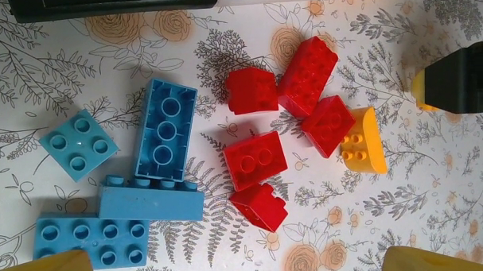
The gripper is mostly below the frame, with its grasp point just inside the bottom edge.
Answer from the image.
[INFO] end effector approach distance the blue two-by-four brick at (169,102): 5 inches
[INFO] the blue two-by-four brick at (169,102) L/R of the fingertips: left
